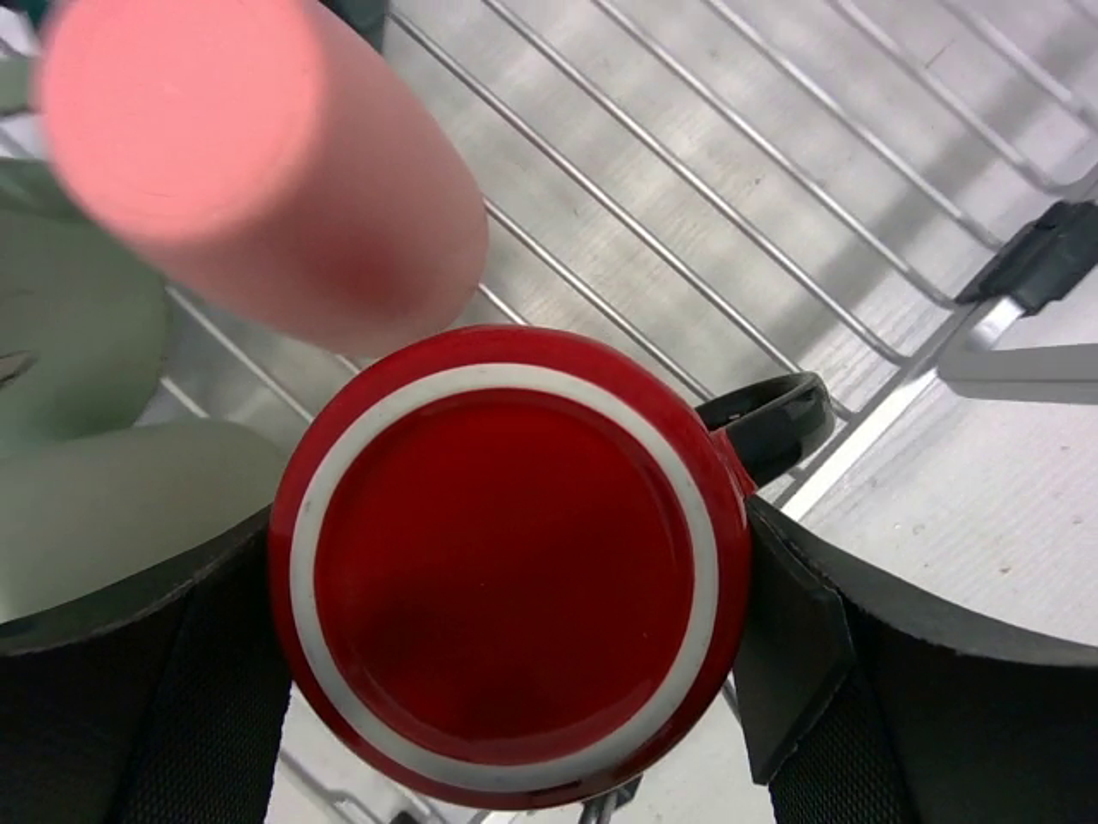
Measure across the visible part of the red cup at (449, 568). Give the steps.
Actual span ≈ 8.1 cm
Endpoints: (270, 568), (748, 568)
Apparent span = 748 - 270 = 478 px
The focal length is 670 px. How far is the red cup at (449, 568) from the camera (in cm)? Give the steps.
Depth = focal length · actual span / apparent span = 670 · 8.1 / 478 = 11.4 cm
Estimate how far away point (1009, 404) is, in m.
0.253
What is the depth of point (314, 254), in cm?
12.6
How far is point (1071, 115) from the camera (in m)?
0.247
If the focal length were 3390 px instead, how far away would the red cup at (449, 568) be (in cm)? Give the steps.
Depth = focal length · actual span / apparent span = 3390 · 8.1 / 478 = 57.4 cm
